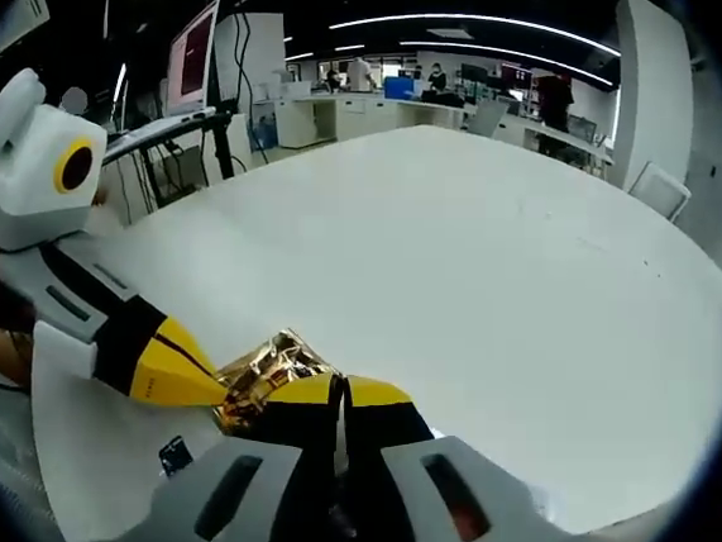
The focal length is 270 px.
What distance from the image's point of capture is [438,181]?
15.54 inches

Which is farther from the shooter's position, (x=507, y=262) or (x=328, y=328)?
(x=507, y=262)

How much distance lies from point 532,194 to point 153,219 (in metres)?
0.621

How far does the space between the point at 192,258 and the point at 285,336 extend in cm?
16.0

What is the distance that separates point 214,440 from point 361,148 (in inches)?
23.11

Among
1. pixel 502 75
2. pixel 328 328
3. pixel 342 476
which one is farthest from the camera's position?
pixel 502 75

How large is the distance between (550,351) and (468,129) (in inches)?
81.10

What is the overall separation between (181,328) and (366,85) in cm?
473.1

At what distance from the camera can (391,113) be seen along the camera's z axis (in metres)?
2.178

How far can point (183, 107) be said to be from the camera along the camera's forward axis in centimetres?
41.6

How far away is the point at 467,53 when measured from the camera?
12.275ft

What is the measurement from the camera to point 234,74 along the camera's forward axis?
3102 millimetres

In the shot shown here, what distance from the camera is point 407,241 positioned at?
26.1 cm

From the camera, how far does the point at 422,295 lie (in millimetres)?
201

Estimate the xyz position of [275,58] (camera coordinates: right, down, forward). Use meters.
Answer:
(-1.372, -3.550, 3.270)

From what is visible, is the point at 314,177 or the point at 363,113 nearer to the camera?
the point at 314,177

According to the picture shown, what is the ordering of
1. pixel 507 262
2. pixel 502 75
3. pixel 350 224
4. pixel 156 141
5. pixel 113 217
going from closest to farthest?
pixel 507 262, pixel 350 224, pixel 156 141, pixel 113 217, pixel 502 75

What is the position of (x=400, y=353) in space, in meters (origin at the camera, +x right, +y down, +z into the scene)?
(0.025, 0.052, 0.161)

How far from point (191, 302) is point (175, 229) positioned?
0.162 m

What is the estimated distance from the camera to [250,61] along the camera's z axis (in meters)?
3.066

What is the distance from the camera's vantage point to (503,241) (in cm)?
26.3

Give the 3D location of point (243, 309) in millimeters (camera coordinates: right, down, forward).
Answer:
(-88, 30, 187)

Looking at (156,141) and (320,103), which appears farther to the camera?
(320,103)
